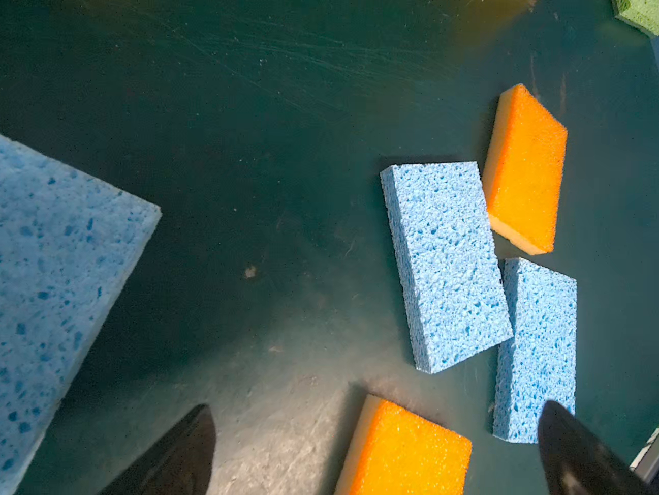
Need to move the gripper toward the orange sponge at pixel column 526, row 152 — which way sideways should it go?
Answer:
right
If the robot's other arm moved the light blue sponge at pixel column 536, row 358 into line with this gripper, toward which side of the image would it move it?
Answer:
left
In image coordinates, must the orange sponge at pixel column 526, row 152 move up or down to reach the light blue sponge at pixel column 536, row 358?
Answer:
down
